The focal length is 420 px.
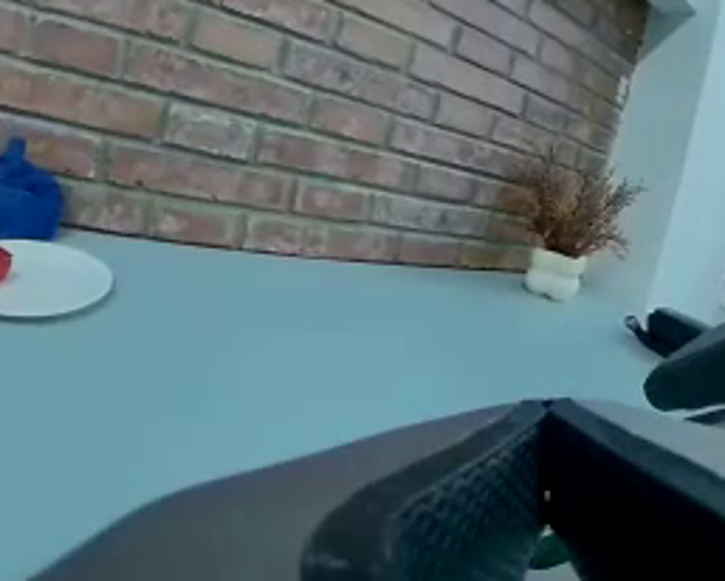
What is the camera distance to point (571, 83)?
27.28 inches

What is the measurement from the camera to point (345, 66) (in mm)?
558

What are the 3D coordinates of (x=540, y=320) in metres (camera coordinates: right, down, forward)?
(0.248, 0.050, 0.584)

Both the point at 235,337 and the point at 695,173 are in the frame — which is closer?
the point at 235,337

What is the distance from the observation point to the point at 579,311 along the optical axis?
0.65 m

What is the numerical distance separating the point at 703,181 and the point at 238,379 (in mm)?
916

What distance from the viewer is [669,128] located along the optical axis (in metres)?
0.67

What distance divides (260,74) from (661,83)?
78.2 cm

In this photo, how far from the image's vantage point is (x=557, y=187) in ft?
2.01

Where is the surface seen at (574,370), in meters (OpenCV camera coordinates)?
(0.228, 0.100, 0.444)

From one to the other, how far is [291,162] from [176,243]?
18.3 centimetres

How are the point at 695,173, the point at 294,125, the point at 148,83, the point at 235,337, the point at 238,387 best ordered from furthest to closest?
the point at 695,173
the point at 294,125
the point at 148,83
the point at 235,337
the point at 238,387

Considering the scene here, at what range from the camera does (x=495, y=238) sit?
0.77 meters

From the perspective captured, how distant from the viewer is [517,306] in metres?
0.62

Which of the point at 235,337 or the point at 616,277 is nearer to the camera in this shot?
the point at 235,337

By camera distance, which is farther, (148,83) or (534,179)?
(534,179)

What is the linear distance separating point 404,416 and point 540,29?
68.4 centimetres

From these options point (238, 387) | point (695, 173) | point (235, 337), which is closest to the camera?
point (238, 387)

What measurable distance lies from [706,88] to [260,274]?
875mm

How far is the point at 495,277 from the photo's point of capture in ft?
2.45

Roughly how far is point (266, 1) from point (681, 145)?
0.78 metres

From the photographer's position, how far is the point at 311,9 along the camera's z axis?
0.51m

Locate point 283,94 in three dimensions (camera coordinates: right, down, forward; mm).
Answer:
(-116, -249, 549)
